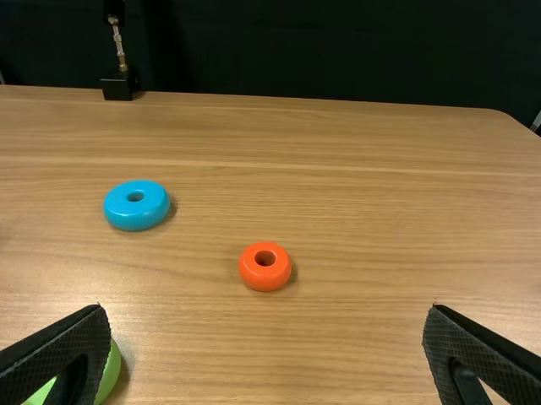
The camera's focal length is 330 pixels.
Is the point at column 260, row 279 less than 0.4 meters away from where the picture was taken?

yes

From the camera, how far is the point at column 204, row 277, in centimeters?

Roughly 27.5 centimeters from the viewpoint.

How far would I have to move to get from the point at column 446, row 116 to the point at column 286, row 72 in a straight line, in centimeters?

Roughly 32.1 centimeters in a straight line.

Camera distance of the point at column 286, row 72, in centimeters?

The depth is 68.4 centimeters.

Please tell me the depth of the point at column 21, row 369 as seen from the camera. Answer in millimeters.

That's 63 millimeters.

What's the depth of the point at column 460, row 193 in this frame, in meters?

I'd say 0.391 meters.

